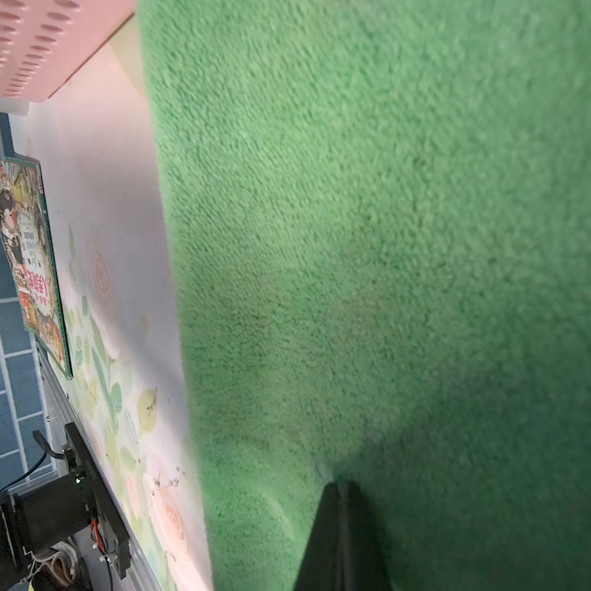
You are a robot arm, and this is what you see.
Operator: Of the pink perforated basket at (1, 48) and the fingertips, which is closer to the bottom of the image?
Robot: The fingertips.
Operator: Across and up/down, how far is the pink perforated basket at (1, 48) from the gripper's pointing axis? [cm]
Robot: Left: 17.1 cm, up: 12.2 cm.
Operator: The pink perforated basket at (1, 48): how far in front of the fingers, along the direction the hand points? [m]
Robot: 0.142 m.
